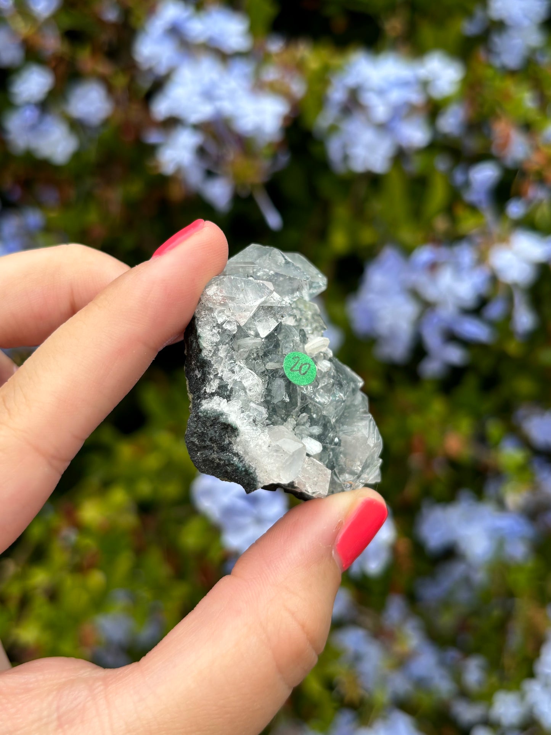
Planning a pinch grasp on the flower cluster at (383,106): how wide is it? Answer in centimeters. Roughly 7.5 cm.
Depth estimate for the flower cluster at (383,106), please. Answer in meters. Close to 0.485 m.
